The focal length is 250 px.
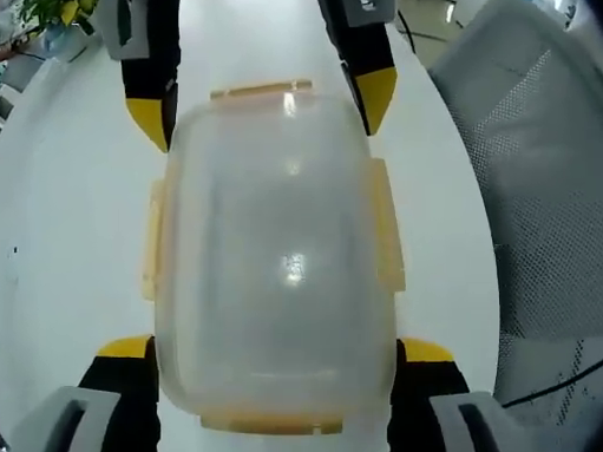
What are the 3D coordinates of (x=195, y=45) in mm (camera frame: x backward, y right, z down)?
(-260, -143, -256)

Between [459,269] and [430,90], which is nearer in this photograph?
[459,269]

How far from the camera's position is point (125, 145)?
20.9cm

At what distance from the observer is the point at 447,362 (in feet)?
0.240

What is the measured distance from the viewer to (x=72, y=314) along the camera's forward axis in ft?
0.512

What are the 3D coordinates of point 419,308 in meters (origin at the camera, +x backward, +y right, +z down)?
(-0.157, 0.085, 0.058)

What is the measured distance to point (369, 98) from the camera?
0.350 feet

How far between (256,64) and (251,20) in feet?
0.435

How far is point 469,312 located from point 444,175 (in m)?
0.115

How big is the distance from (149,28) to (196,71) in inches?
8.44

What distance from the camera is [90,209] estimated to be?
188 mm

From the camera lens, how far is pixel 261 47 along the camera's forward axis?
0.245 metres

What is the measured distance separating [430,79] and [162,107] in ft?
0.912

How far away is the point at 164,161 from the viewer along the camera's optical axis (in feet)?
0.652

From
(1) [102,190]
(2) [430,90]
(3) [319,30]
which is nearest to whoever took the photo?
(1) [102,190]

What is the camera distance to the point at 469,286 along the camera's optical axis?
0.527 ft

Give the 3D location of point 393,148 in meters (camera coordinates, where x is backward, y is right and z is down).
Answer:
(-0.196, 0.079, -0.066)

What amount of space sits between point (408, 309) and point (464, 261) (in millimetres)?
62

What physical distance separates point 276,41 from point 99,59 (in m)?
0.402

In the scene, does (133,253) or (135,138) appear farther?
(135,138)

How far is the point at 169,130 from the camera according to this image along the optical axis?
0.116 m

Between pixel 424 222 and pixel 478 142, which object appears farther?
pixel 478 142

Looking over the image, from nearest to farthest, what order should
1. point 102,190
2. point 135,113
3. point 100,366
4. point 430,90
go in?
point 100,366
point 135,113
point 102,190
point 430,90
